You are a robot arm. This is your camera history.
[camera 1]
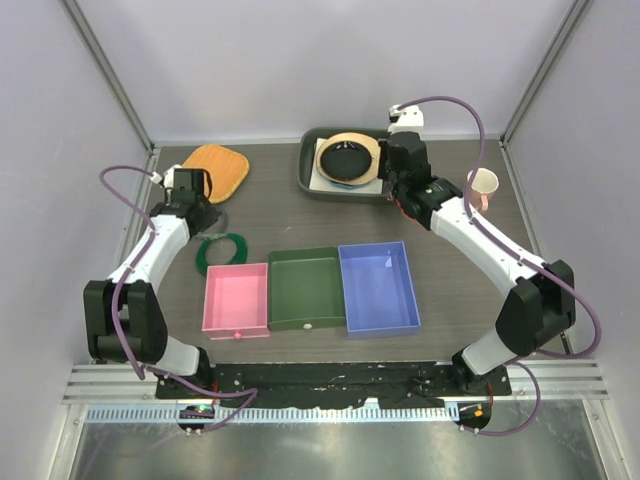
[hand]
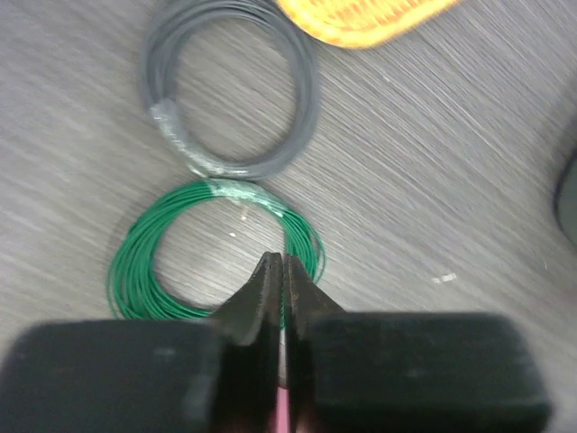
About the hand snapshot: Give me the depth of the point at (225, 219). 0.251 m.
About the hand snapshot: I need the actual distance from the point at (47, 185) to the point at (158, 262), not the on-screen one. 0.083 m.
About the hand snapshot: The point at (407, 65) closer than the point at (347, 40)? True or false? False.
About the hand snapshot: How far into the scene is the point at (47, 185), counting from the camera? 0.218 m.
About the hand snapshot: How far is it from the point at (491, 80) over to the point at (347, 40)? 0.140 m.
